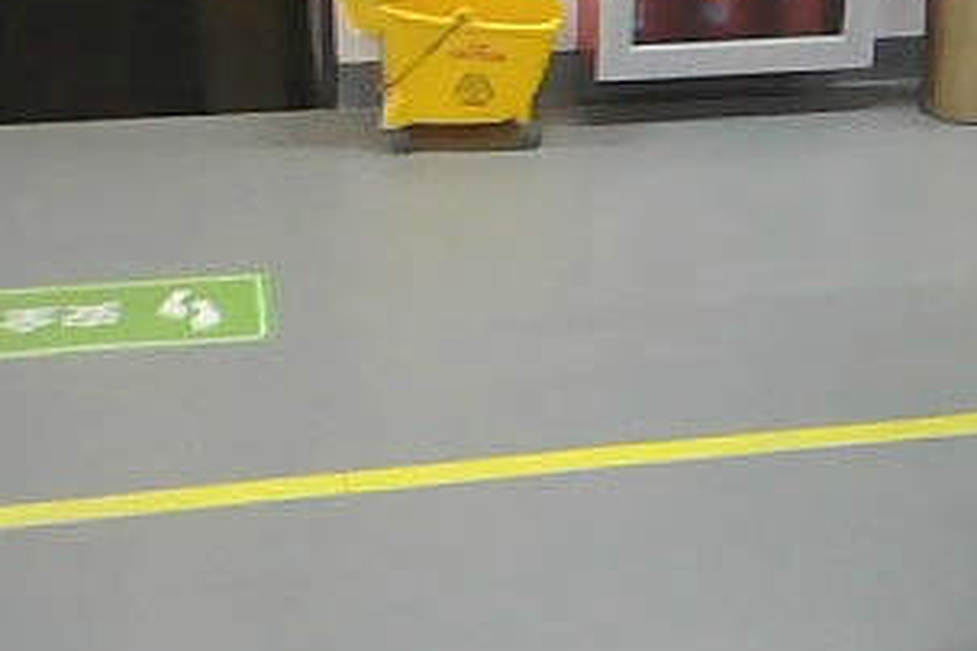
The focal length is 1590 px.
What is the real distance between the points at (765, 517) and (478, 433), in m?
0.458
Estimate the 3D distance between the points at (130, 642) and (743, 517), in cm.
88.1
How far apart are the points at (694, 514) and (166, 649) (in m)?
0.778
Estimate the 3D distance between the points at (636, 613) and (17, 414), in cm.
112.6
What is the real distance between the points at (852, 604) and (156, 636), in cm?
92.0
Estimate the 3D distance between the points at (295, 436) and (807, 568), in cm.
83.7
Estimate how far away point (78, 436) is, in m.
2.462
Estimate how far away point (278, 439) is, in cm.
250.6
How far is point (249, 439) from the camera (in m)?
2.479
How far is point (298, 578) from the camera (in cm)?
217.9
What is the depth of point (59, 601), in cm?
211.9
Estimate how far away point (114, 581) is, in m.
2.200
